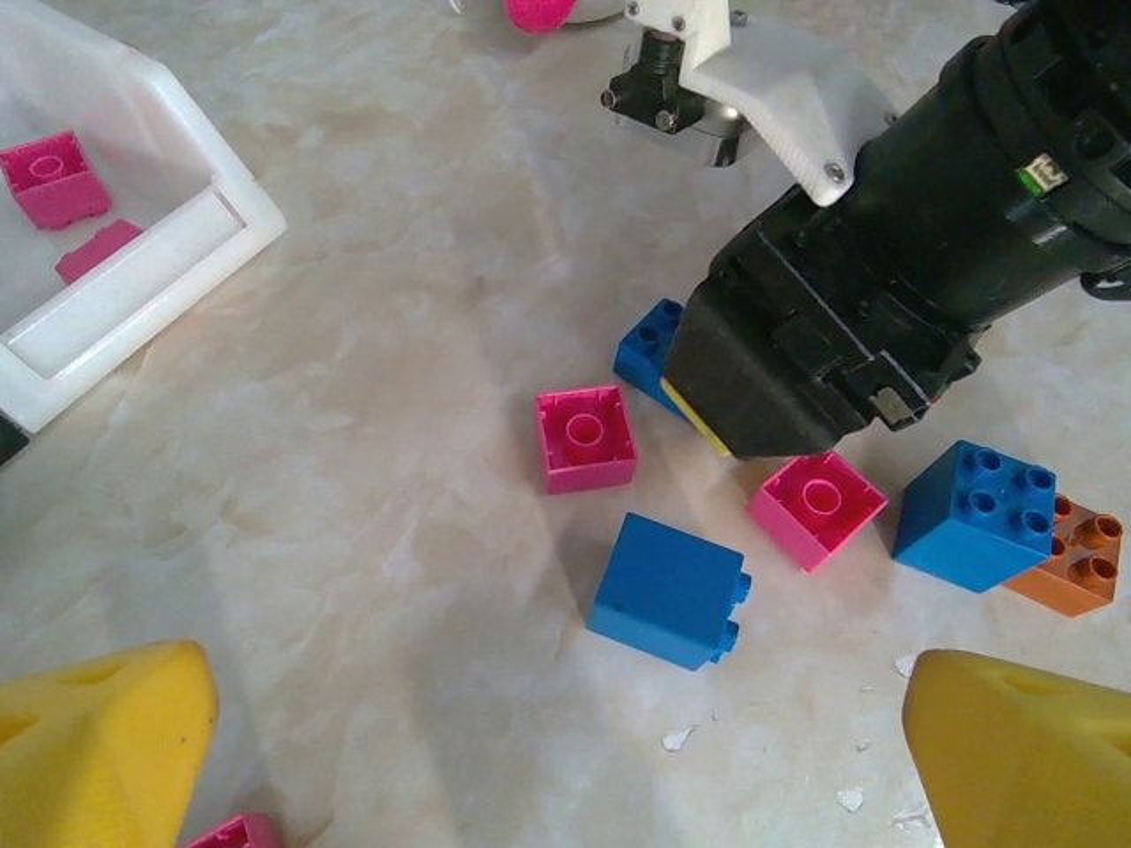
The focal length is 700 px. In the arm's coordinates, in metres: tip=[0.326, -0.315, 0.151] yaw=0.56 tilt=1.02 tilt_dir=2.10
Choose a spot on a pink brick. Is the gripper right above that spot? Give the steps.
Pink brick: at (584, 424)
Where the gripper would land: (533, 784)
Offset right in the image ≈ 0.015 m
Offset up in the image ≈ 0.112 m
Image right, in the arm's axes = (cos(yaw), sin(yaw)) = (cos(0.56), sin(0.56)) = (0.847, 0.531)
Image up, in the arm's axes = (-sin(yaw), cos(yaw)) = (-0.531, 0.847)
Move = offset right · image right + offset up · image up = 0.015 · (0.847, 0.531) + 0.112 · (-0.531, 0.847) = (-0.047, 0.103) m
Goal = tip + move = (0.326, -0.315) + (-0.047, 0.103) = (0.279, -0.212) m
Distance to move = √((-0.047)² + 0.103²) = 0.113 m
Lined up (within 0.02 m)? 0.113 ≥ 0.02, so no
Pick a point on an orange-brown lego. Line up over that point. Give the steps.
Orange-brown lego: at (1073, 582)
Where the gripper would land: (533, 784)
Offset right in the image ≈ 0.175 m
Offset up in the image ≈ 0.058 m
Image right, in the arm's axes = (cos(yaw), sin(yaw)) = (cos(0.56), sin(0.56)) = (0.847, 0.531)
Image up, in the arm's axes = (-sin(yaw), cos(yaw)) = (-0.531, 0.847)
Move = offset right · image right + offset up · image up = 0.175 · (0.847, 0.531) + 0.058 · (-0.531, 0.847) = (0.117, 0.142) m
Goal = tip + move = (0.326, -0.315) + (0.117, 0.142) = (0.443, -0.173) m
Distance to move = √(0.117² + 0.142²) = 0.184 m
Lined up before the move (within 0.02 m)? 0.184 ≥ 0.02, so no
